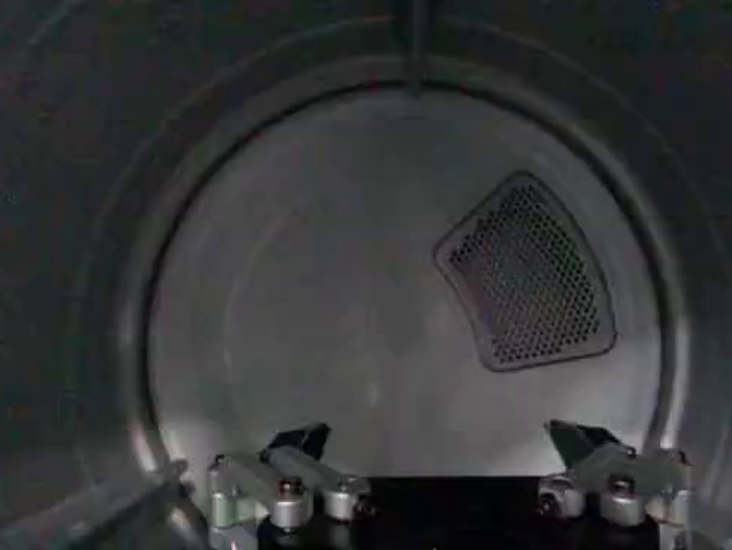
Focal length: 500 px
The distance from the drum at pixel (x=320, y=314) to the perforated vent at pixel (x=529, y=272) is 23.3cm.
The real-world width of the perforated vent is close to 14.9cm.
